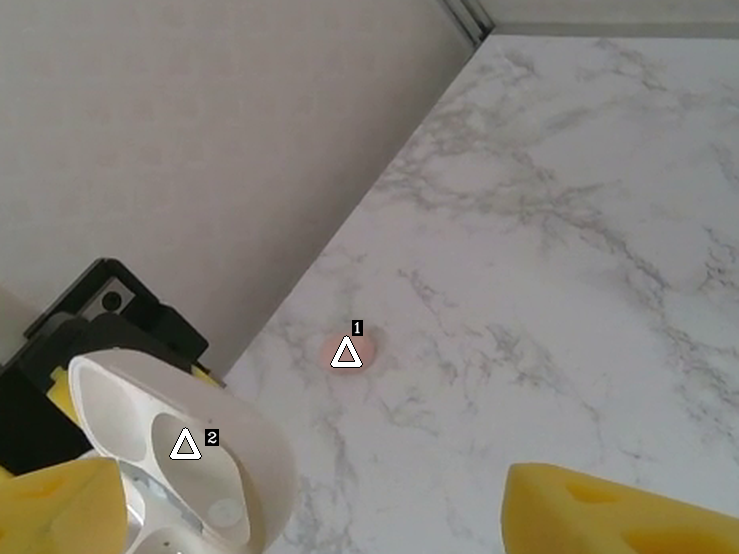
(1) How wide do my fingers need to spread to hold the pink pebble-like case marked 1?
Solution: about 6.0 cm
